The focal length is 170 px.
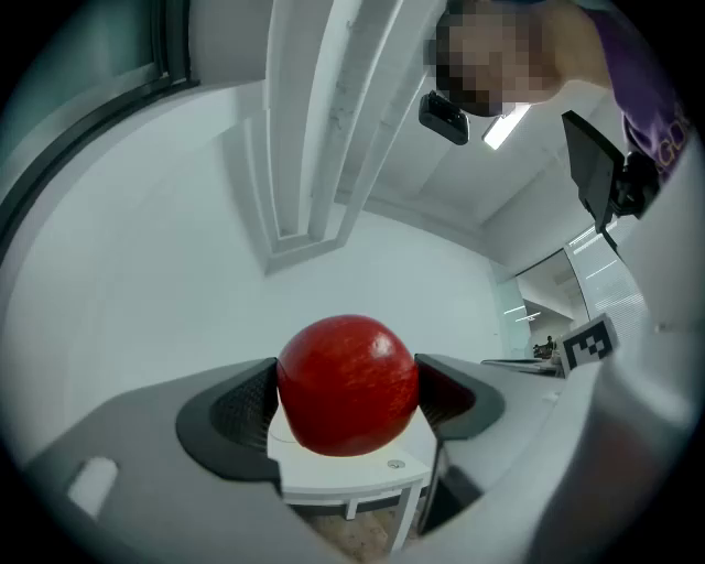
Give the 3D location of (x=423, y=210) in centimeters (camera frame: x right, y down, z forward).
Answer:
(103.7, -102.6, 222.3)

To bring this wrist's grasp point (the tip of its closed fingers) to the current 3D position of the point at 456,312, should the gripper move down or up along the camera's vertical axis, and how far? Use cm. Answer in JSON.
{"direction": "down", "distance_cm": 23.8}

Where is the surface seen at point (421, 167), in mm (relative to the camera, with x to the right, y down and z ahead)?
(926, -1526, 1899)

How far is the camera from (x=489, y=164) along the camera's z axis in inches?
66.95

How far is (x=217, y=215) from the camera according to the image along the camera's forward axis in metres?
0.405

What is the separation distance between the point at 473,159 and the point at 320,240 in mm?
2413

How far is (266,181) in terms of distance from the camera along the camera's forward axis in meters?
0.698

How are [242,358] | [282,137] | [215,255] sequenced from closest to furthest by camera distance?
[215,255] < [282,137] < [242,358]

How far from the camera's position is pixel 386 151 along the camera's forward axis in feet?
2.263

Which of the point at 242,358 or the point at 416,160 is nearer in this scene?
the point at 242,358

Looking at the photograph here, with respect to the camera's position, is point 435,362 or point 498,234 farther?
point 498,234

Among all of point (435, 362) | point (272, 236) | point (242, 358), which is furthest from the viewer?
point (272, 236)

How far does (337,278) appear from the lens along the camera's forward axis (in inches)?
47.26

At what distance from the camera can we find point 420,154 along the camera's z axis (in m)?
1.736

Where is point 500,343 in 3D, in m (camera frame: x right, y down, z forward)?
(1.611, 0.681, 1.395)

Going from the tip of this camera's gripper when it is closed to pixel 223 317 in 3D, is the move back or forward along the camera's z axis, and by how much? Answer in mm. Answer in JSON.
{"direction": "forward", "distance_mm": 450}

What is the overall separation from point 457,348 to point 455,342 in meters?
0.060

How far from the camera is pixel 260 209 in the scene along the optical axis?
29.31 inches

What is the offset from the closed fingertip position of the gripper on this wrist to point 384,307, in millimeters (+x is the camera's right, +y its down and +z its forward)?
(228, 145, 1080)

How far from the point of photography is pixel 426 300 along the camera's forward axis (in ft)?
4.367

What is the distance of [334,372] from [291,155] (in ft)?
3.253

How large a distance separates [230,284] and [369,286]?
89.9 centimetres

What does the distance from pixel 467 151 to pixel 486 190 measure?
80.6 cm

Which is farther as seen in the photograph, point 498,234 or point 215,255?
point 498,234

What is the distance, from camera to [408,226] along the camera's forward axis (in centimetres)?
169.7

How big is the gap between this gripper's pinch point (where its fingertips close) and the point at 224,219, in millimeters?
602

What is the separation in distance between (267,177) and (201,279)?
1.957ft
